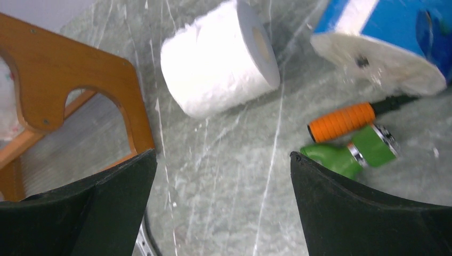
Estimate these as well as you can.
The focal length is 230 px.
If a scanner swept across the photo starting from its right edge, which would it reach first, the plain white paper towel roll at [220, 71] or the orange handle?
Answer:
the orange handle
After a vertical flip (top swapped with bottom), which half of the image would the orange handle be in, right or left?
Answer:
right
Which side should I shove the green tap fitting from, right or left, so it slides out of the frame across the closer side edge?
Answer:
left
Seen from the camera, does reaching the green tap fitting from its right put the hand between the plain white paper towel roll and the green tap fitting?
Answer:
no
Suppose the gripper picks items starting from the bottom of the frame and working up. Which of the orange handle or the plain white paper towel roll does it pick second?
Answer:
the plain white paper towel roll
